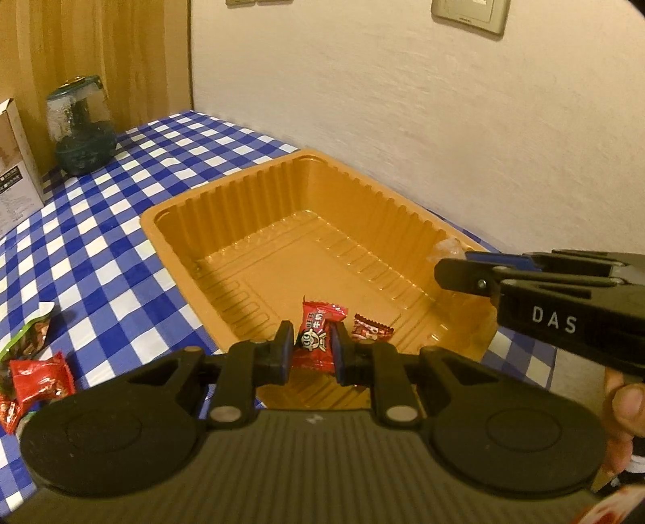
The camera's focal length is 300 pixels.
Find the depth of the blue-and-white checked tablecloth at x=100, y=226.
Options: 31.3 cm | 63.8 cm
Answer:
31.3 cm
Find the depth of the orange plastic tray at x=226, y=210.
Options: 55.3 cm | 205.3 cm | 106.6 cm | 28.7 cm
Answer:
28.7 cm
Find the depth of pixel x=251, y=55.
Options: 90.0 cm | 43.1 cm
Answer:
43.1 cm
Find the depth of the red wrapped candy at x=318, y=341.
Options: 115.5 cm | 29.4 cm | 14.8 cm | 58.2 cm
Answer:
14.8 cm
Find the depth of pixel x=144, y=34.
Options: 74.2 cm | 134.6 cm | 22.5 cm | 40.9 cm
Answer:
40.9 cm
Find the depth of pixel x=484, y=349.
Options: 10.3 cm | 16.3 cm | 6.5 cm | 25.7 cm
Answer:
16.3 cm
